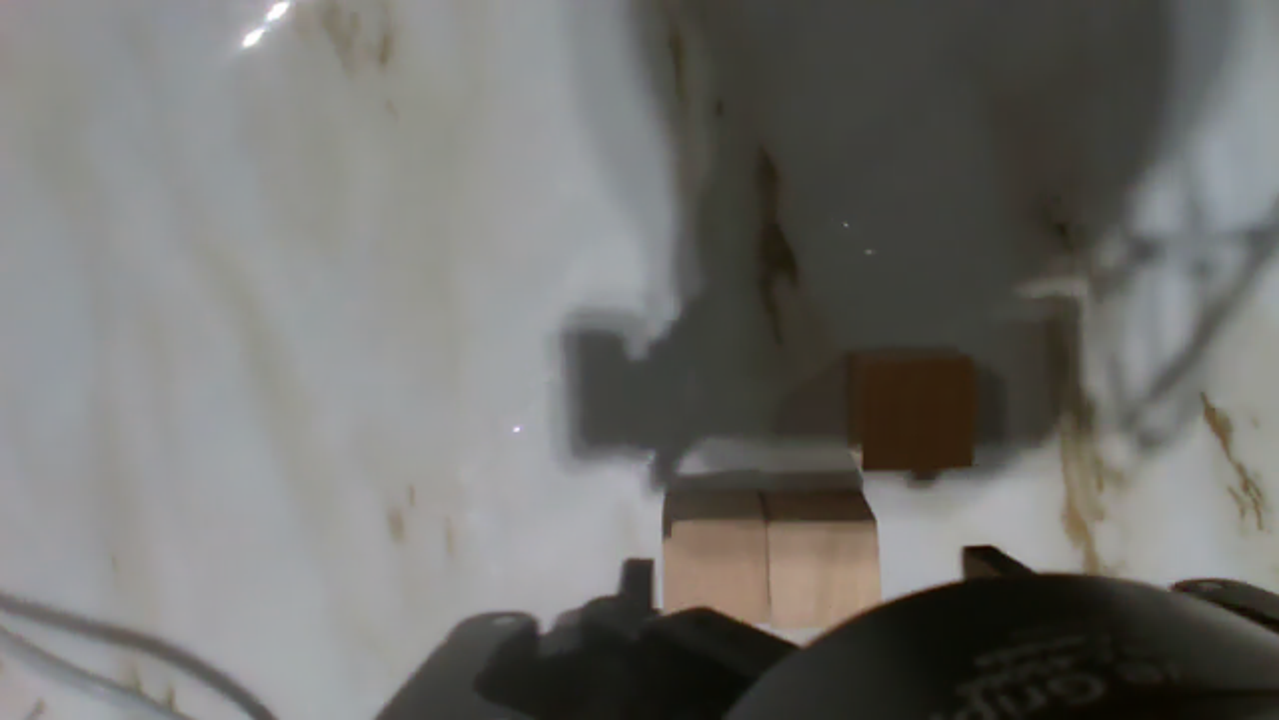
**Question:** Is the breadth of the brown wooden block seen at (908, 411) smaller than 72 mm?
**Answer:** Yes

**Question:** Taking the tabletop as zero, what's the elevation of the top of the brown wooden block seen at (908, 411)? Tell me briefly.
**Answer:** It reaches 30 mm.

